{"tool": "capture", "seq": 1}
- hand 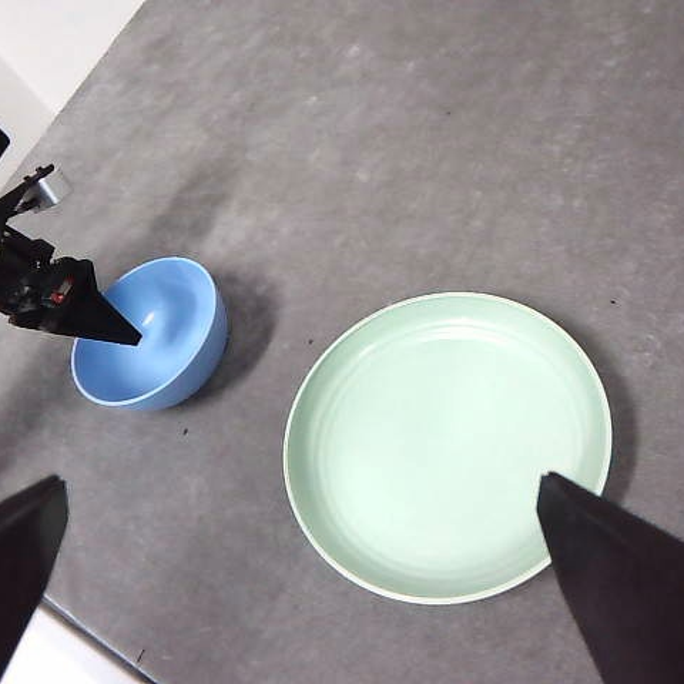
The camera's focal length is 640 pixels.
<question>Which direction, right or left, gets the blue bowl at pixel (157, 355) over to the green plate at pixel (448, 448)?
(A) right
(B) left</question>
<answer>(A) right</answer>
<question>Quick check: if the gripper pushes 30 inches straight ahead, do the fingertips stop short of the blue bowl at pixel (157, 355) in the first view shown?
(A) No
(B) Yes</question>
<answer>(A) No</answer>
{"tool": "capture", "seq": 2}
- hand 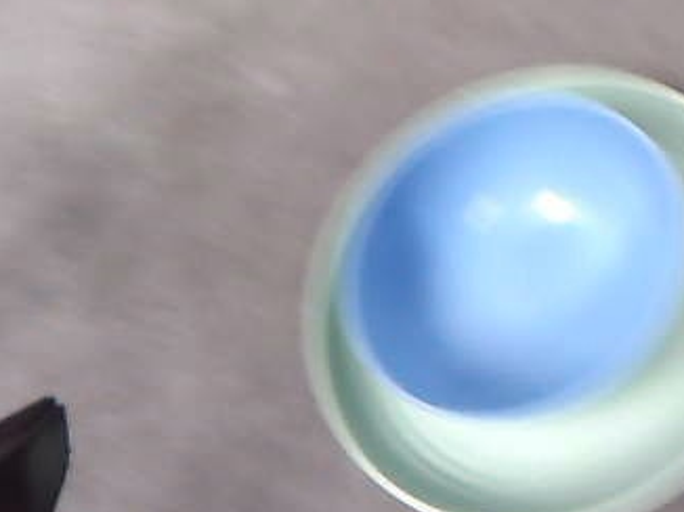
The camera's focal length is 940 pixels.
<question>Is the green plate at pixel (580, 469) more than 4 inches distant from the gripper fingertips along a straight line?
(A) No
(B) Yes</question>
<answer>(B) Yes</answer>
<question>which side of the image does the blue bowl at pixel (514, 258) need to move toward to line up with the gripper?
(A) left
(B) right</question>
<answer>(A) left</answer>
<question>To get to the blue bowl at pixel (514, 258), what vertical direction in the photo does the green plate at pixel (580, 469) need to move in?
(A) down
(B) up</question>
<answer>(B) up</answer>
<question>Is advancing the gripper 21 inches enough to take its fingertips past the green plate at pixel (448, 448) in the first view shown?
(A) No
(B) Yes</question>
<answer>(B) Yes</answer>
